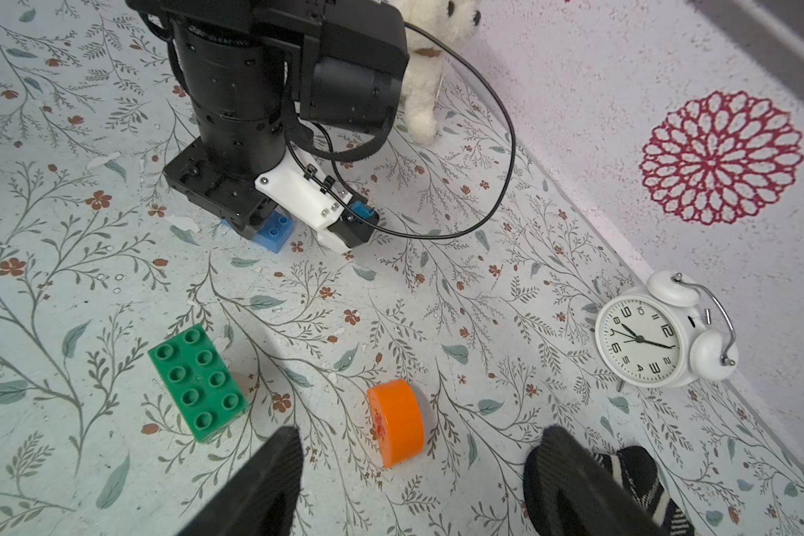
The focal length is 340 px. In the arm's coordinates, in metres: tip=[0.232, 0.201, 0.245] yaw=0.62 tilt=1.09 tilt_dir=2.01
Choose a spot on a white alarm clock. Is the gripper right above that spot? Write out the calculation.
White alarm clock: at (657, 337)
Going straight down, the gripper lands at: (325, 482)
Offset right in the picture ≈ 0.342 m
Offset up in the picture ≈ 0.135 m
Picture right, in the arm's axes = (cos(yaw), sin(yaw)) = (cos(0.62), sin(0.62)) = (0.814, 0.581)
Picture up, in the arm's axes = (-sin(yaw), cos(yaw)) = (-0.581, 0.814)
Move = offset right × picture right + offset up × picture up = 0.342 × (0.814, 0.581) + 0.135 × (-0.581, 0.814) = (0.200, 0.309) m
New position = tip + move = (0.232, 0.201) + (0.200, 0.309) = (0.432, 0.510) m
Length of the move = √(0.200² + 0.309²) = 0.368 m
Lined up (within 0.02 m)? 0.368 ≥ 0.02, so no
